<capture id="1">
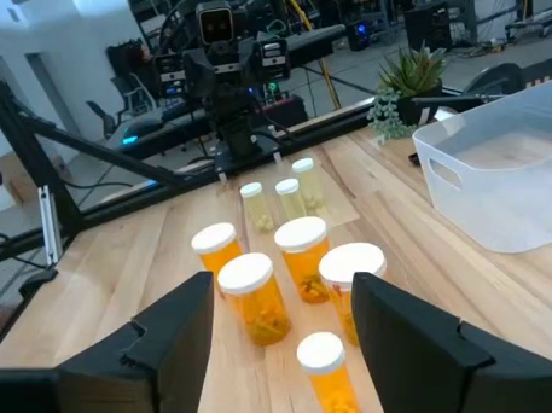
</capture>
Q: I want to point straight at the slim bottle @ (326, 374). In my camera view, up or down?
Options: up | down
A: down
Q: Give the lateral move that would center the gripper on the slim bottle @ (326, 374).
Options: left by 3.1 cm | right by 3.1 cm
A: right by 3.1 cm
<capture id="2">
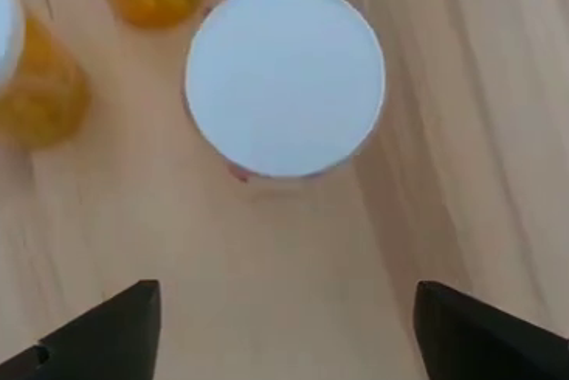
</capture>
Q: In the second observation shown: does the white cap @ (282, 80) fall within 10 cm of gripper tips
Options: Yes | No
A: Yes
